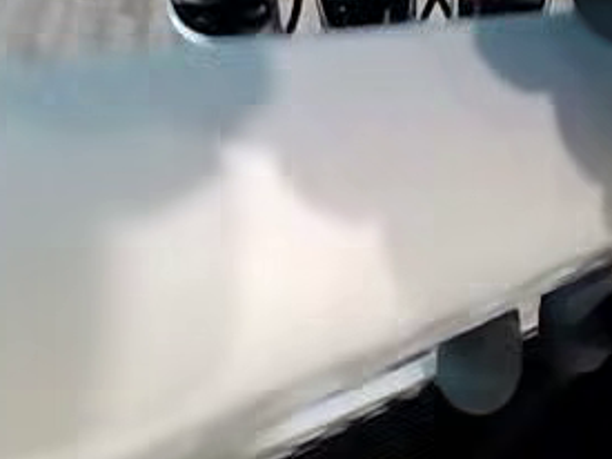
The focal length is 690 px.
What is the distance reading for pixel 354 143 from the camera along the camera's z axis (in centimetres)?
6.2

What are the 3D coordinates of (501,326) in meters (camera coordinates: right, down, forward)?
(0.030, 0.015, 0.103)

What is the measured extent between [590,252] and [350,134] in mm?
33

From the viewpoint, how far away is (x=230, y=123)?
0.195ft

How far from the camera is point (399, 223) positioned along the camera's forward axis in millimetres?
65

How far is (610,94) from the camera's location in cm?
7.0

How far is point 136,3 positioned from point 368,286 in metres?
0.76

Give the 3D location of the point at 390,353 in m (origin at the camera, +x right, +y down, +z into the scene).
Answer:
(0.008, 0.012, 0.067)

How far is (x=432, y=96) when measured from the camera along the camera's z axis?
0.07 meters

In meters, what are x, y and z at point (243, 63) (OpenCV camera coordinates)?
(-0.005, -0.014, 0.061)

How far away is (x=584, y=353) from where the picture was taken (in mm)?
116

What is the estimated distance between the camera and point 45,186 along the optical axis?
0.183 ft

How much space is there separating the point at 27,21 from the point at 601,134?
0.73 m

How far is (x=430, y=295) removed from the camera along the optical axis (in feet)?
0.21

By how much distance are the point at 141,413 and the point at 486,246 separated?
0.115ft

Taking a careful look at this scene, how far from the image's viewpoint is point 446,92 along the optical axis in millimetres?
65
